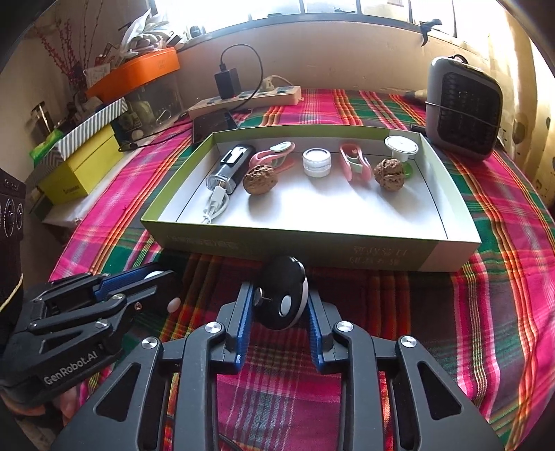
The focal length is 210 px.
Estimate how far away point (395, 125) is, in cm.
26.4
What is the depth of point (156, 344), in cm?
6.3
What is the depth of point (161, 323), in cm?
12.6
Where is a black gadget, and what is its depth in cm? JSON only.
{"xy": [282, 295], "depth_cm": 10.0}
